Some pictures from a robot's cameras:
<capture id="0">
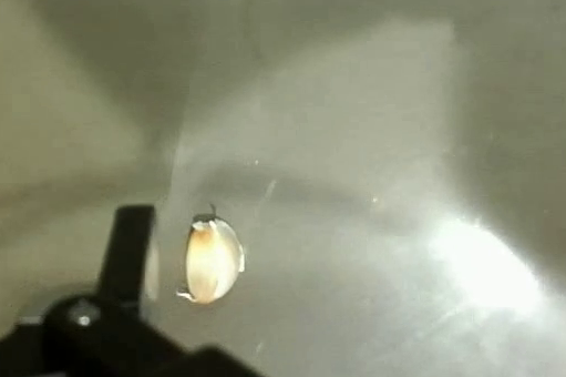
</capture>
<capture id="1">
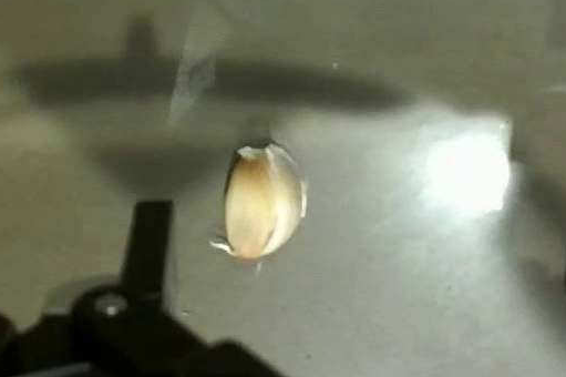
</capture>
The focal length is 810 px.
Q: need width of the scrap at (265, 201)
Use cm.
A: Probably around 2.2 cm.
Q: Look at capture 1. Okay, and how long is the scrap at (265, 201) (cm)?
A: About 3.2 cm, I think.
